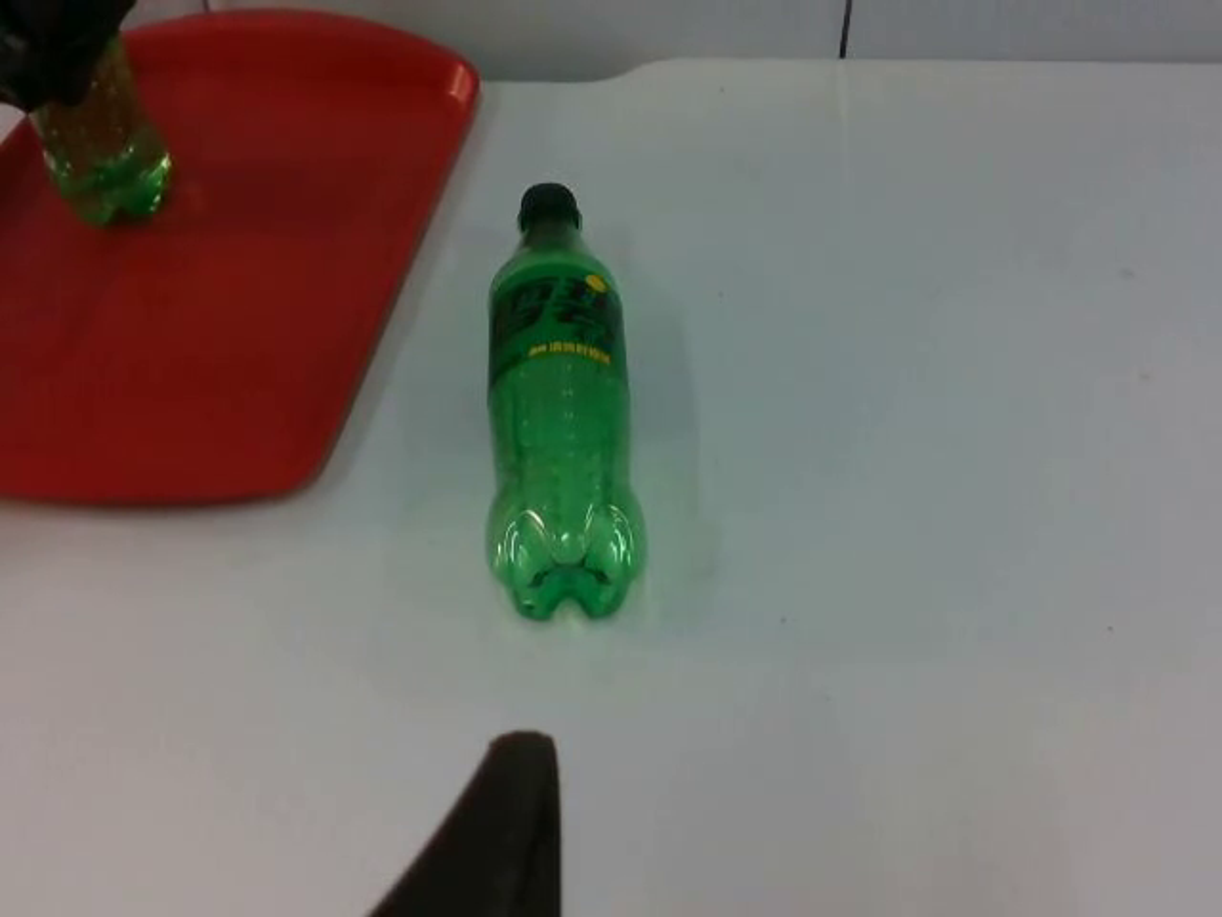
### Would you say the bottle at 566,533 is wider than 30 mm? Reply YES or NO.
YES

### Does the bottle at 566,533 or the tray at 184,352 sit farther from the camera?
tray

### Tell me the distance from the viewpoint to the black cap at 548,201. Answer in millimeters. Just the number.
572

